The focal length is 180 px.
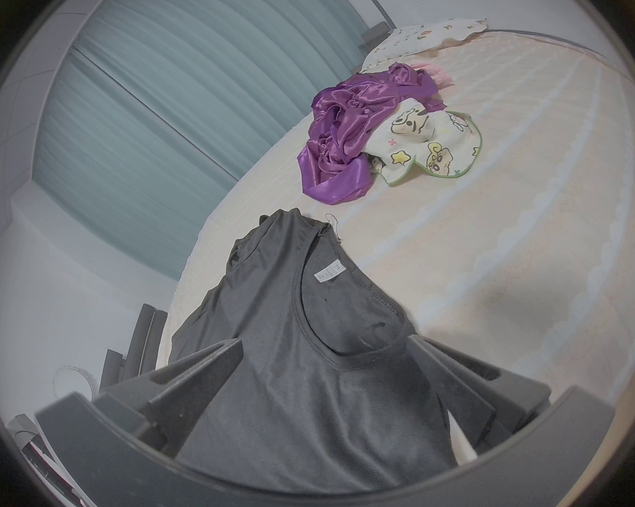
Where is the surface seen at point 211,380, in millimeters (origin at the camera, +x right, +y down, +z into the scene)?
(-45, 54, 60)

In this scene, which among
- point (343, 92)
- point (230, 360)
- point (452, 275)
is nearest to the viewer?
point (230, 360)

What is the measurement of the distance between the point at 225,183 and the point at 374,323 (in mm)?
1692

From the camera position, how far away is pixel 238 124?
3.764ft

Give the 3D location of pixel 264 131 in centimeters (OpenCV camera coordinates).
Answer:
(-42.5, -96.6, 123.0)

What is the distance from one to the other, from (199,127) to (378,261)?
5.466 feet

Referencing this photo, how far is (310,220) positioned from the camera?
259mm

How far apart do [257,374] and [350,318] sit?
12.7 centimetres

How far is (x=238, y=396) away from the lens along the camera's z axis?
0.174 meters

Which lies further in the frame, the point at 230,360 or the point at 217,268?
the point at 217,268

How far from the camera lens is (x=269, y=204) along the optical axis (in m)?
0.449

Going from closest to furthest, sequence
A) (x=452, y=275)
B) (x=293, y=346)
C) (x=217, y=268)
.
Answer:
1. (x=452, y=275)
2. (x=293, y=346)
3. (x=217, y=268)

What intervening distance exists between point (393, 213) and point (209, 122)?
5.271 feet

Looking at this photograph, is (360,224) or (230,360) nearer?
(230,360)

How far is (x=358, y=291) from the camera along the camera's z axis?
0.159 m

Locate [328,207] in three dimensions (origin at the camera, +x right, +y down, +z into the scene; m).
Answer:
(0.017, -0.070, 0.272)

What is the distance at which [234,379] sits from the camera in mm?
197

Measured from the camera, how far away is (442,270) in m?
0.129

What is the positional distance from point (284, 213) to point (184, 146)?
5.047 feet

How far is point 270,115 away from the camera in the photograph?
1163 millimetres

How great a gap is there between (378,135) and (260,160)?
106.8 centimetres

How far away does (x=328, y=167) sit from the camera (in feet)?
0.844

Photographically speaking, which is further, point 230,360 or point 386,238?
point 386,238
